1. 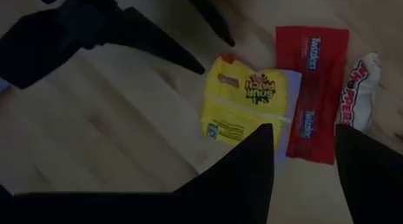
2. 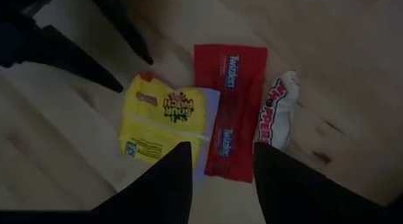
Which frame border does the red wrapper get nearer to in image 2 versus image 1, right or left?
Left
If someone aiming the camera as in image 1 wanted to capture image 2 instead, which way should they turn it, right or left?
Right
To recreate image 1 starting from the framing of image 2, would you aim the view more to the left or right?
Left
